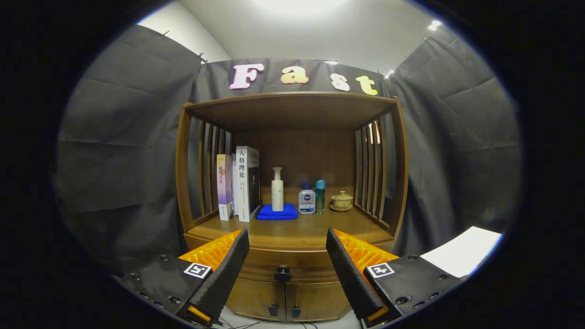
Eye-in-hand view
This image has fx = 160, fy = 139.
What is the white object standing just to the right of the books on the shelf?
A white pump bottle

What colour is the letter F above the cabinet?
Pale pink or lilac

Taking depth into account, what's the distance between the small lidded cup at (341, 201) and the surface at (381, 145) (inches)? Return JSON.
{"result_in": 10.4}

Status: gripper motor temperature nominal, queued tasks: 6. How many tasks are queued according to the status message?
The status message says 6 tasks are queued.

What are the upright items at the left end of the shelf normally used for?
Reading

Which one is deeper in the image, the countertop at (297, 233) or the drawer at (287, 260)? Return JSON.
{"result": "countertop"}

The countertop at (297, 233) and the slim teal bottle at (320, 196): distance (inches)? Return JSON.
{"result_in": 8.0}

